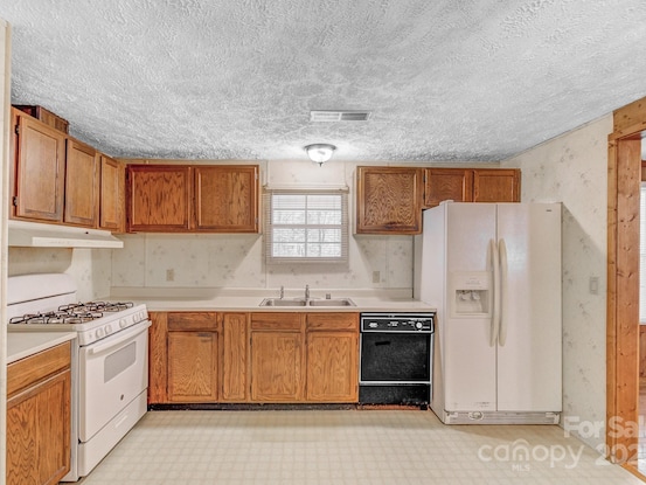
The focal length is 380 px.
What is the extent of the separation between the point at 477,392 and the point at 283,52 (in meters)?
2.81

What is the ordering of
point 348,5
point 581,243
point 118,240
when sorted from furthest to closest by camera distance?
point 118,240 > point 581,243 > point 348,5

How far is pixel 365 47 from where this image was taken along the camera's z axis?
1698mm

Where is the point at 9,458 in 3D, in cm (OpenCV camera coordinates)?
(-145, 100, 171)

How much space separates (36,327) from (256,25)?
84.2 inches

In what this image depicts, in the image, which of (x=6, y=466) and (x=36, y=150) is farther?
(x=36, y=150)

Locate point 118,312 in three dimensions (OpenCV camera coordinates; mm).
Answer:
(-1491, 511, 2708)

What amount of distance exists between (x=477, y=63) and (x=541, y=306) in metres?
2.07

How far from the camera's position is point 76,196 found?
2675mm

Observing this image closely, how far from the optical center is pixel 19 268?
266 centimetres

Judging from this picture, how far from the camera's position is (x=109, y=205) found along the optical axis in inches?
126

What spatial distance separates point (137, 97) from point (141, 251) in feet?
6.61

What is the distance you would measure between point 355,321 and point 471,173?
1.83m

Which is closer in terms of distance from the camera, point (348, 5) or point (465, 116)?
point (348, 5)

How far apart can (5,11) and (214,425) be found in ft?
9.33

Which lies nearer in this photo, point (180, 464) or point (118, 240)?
point (180, 464)

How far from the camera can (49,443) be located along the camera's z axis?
6.58ft

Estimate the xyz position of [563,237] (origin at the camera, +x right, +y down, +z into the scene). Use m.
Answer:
(1.91, -0.04, 3.07)

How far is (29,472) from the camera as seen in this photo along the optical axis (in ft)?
6.07

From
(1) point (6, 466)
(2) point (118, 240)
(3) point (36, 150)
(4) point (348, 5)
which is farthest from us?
(2) point (118, 240)

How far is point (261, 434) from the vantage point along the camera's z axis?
2863 millimetres

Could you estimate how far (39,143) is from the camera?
2.24 m

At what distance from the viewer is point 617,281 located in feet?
8.30
